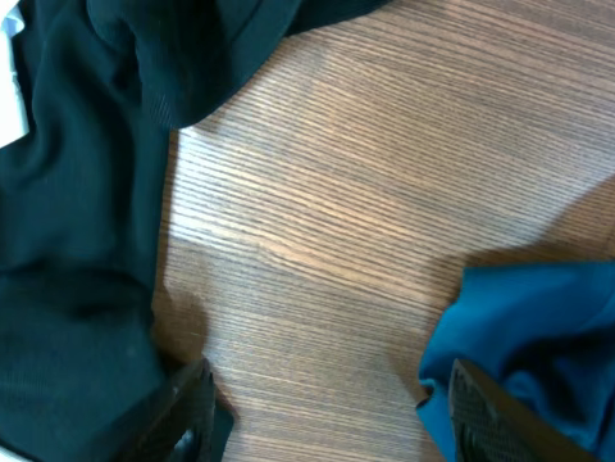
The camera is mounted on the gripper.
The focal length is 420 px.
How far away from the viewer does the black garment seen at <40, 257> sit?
approx. 182 millimetres
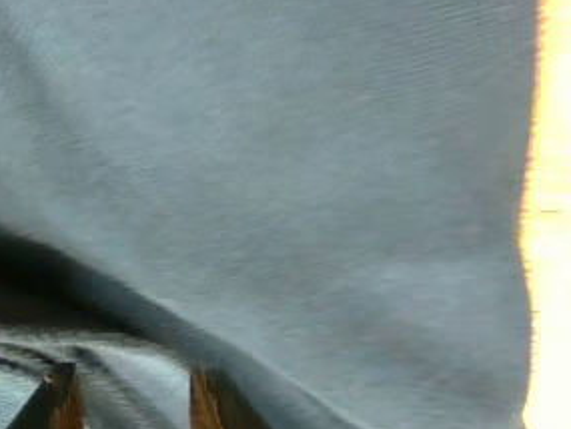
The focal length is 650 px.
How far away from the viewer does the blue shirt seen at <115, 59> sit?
approx. 124 millimetres
